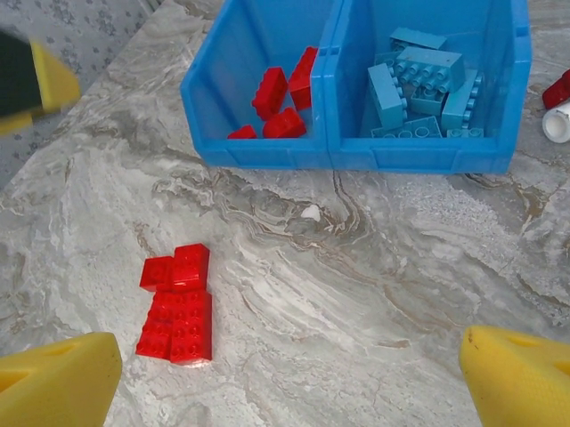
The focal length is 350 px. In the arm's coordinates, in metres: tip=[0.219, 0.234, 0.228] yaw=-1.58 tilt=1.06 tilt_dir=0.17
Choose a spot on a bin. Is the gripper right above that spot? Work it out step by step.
Bin: at (267, 150)
Going straight down, the gripper lands at: (378, 406)
Gap right in the image ≈ -0.068 m
Gap up in the image ≈ 0.229 m
Image right, in the arm's axes = (cos(yaw), sin(yaw)) = (cos(-1.58), sin(-1.58)) = (-0.009, -1.000)
Image up, in the arm's axes = (-sin(yaw), cos(yaw)) = (1.000, -0.009)
Move = gap right · image right + gap up · image up = -0.068 · (-0.009, -1.000) + 0.229 · (1.000, -0.009) = (0.230, 0.066) m
Goal = tip + move = (0.219, 0.234) + (0.230, 0.066) = (0.449, 0.300) m
Distance to move = √(0.230² + 0.066²) = 0.239 m
Lined up (within 0.02 m)? 0.239 ≥ 0.02, so no
